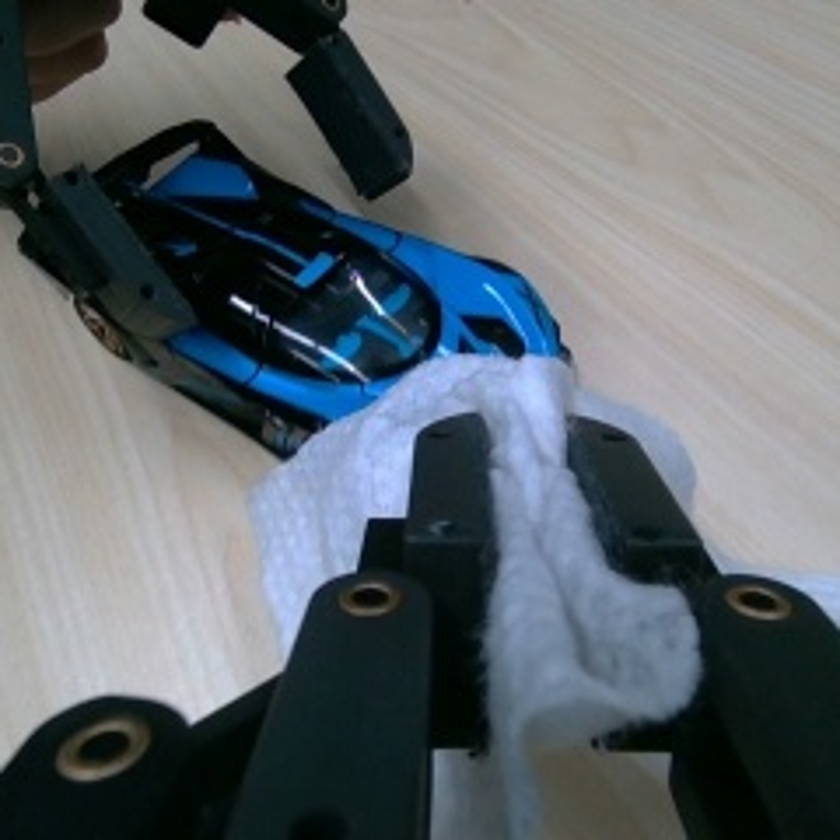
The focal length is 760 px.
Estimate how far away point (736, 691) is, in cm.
6.0
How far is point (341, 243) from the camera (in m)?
0.20
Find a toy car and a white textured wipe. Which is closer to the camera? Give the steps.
Toy car: pixel (327, 299), depth: about 18.7 cm
White textured wipe: pixel (589, 635), depth: about 7.4 cm
Comparison: 7.4 < 18.7
Answer: white textured wipe
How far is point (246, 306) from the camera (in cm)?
18.6
